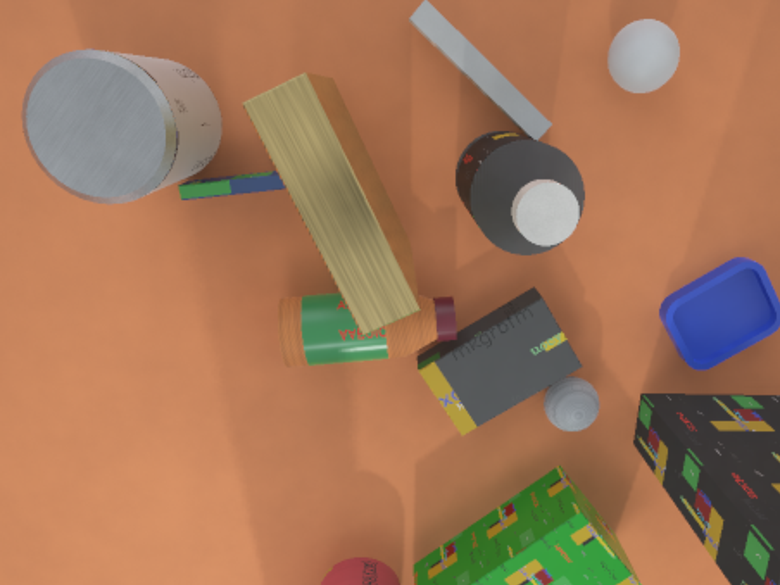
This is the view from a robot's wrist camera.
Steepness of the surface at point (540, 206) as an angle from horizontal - 0 degrees
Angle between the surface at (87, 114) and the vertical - 90 degrees
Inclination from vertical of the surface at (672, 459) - 0 degrees
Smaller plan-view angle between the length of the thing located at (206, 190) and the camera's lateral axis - 7 degrees
